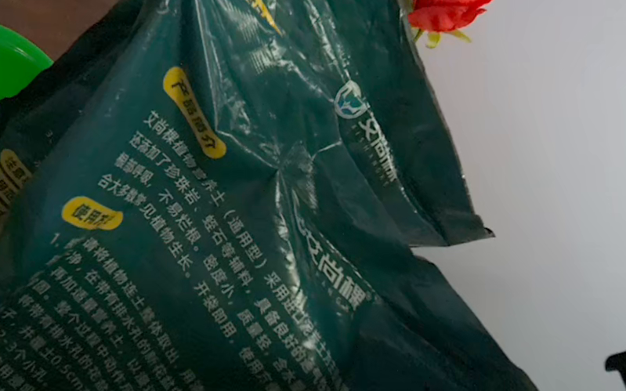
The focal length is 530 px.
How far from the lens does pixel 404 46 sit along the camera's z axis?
23.1 centimetres

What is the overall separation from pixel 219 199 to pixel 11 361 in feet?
0.276

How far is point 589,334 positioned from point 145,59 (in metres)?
0.715

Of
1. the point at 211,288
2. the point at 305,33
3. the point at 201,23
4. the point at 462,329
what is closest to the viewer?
the point at 201,23

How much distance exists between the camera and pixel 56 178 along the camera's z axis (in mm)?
146

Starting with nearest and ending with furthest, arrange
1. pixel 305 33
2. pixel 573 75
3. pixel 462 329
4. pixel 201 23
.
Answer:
pixel 201 23 < pixel 462 329 < pixel 305 33 < pixel 573 75

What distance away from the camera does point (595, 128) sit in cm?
67.8

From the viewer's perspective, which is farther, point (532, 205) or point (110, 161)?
point (532, 205)

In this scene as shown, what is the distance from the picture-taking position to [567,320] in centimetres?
71.8

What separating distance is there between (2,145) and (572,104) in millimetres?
638

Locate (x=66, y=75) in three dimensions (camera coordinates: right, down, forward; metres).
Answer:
(-0.111, -0.050, 0.221)

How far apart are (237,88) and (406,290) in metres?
0.093

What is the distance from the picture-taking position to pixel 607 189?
0.685m

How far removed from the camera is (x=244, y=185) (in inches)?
6.56

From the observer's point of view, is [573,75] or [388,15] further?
[573,75]

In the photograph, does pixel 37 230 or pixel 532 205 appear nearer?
pixel 37 230

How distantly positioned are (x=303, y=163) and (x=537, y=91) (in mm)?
579

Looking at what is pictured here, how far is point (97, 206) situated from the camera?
0.152 meters

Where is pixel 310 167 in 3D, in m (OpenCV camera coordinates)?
(-0.002, -0.009, 0.183)

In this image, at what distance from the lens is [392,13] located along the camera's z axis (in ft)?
0.726

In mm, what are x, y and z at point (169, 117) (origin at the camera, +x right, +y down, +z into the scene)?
(-43, -22, 152)

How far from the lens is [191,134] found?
0.155 metres

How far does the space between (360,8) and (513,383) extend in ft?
0.460
